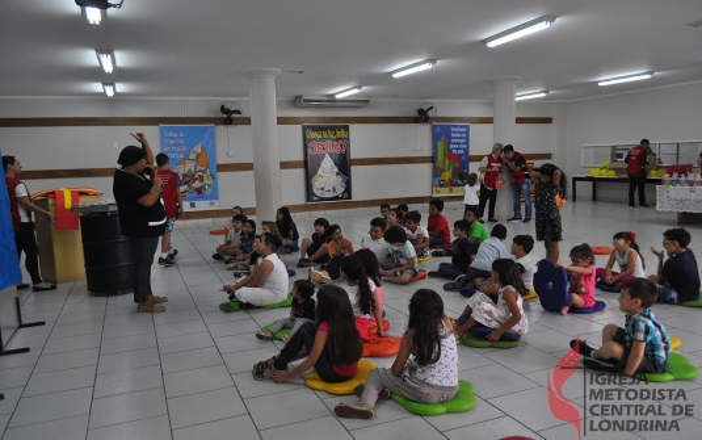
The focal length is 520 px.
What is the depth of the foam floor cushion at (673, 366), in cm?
323.8
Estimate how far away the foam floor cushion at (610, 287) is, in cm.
545.3
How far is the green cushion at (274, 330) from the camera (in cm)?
431.2
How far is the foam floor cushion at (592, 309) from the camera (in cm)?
473.0
